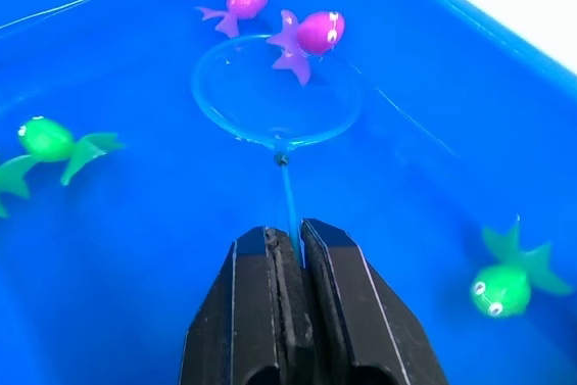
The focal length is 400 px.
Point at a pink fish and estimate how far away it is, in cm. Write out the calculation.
Pixel: (313, 34)
Edge pixels: (283, 69), (318, 12)
Size in pixels = √((318 − 283)² + (69 − 12)²) = 67 px
Physical size ≈ 2.8 cm
Depth = focal length × physical size ÷ size in pixels = 400 × 2.8 ÷ 67 = 16.7 cm
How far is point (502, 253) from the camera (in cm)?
14.3
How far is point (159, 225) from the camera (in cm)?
14.8
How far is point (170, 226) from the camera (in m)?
0.148
